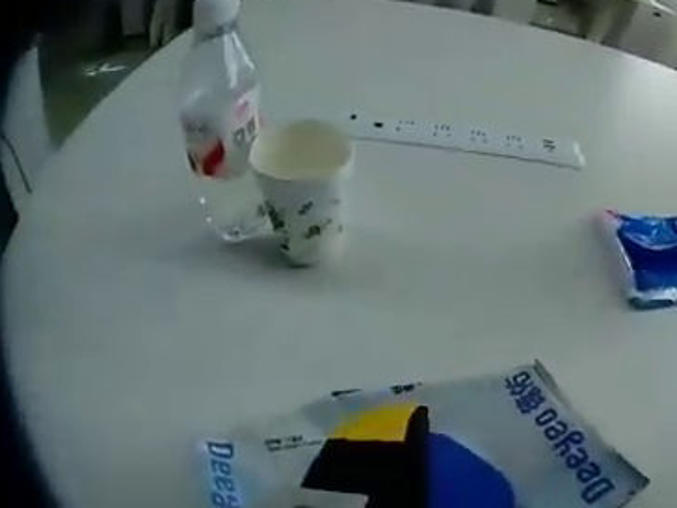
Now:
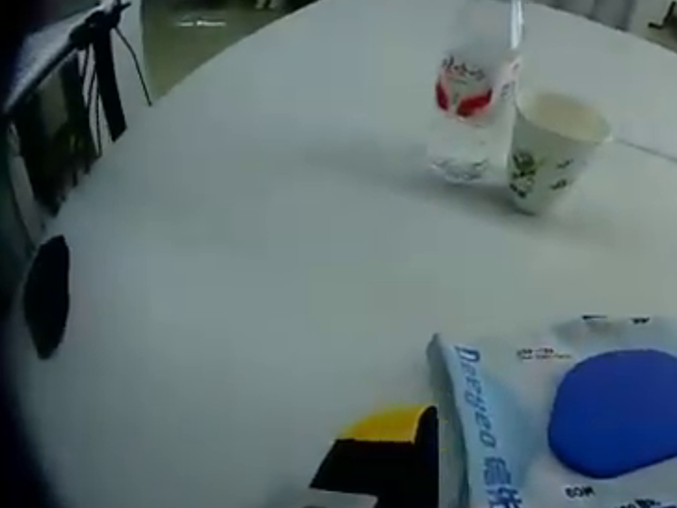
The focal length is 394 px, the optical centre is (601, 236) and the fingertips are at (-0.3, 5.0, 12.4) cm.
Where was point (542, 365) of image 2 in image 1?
[291, 456]
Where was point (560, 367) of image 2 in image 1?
[308, 456]
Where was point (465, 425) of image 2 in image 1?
out of view
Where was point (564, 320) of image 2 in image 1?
[314, 400]
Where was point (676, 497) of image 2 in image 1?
out of view
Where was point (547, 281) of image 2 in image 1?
[310, 349]
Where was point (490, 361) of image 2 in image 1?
[242, 456]
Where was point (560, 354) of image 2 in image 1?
[311, 441]
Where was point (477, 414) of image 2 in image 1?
out of view
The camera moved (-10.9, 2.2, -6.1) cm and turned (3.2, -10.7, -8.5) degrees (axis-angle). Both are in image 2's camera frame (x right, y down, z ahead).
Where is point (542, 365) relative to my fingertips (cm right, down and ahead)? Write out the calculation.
Match in image 1: (291, 456)
Lens distortion: too large to triangulate
Depth ≈ 20.7 cm
Right of the camera ≈ -3.3 cm
Down from the camera ≈ 7.1 cm
From the fingertips = (right, down, depth) − fingertips = (-3.3, 7.1, 20.7) − (-0.3, 5.0, 12.4) = (-3.0, 2.1, 8.3) cm
Between the fingers? no
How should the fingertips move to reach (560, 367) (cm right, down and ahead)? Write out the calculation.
Match in image 1: (308, 456)
Lens distortion: too large to triangulate
Depth ≈ 20.9 cm
Right of the camera ≈ -2.3 cm
Down from the camera ≈ 7.2 cm
From the fingertips = (right, down, depth) − fingertips = (-2.3, 7.2, 20.9) − (-0.3, 5.0, 12.4) = (-2.0, 2.2, 8.5) cm
Between the fingers? no
